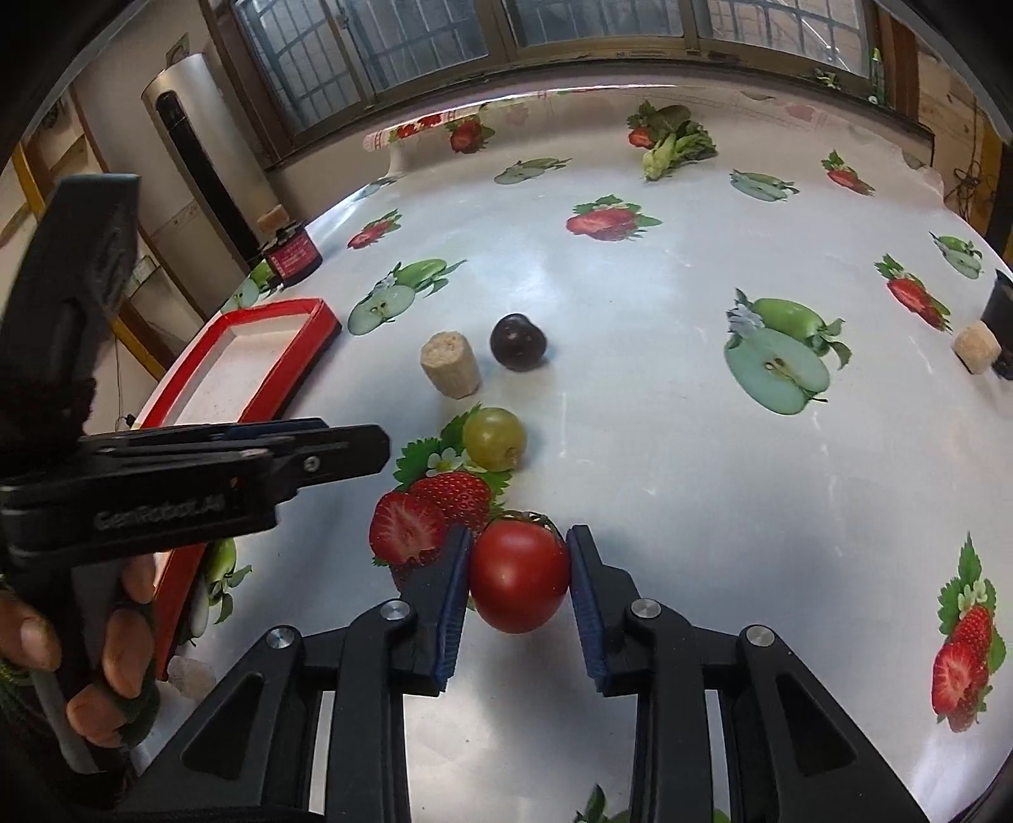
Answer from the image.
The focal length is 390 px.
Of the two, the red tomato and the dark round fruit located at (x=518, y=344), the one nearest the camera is the red tomato.
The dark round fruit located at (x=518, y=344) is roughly 29 millimetres across.
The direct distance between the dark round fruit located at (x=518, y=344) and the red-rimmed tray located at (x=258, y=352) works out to 260 millimetres.
